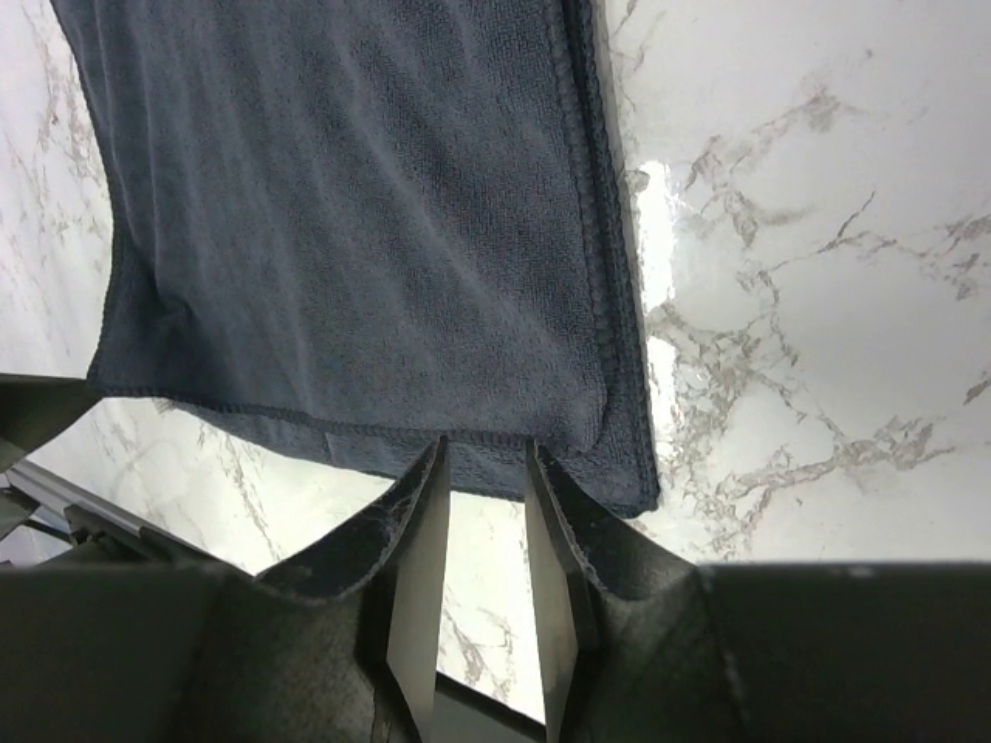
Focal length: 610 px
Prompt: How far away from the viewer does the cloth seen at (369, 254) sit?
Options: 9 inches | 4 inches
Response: 9 inches

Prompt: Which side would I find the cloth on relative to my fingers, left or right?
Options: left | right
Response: left

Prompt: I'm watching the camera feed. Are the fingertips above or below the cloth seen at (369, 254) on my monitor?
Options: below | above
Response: below

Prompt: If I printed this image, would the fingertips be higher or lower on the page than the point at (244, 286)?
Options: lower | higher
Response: lower

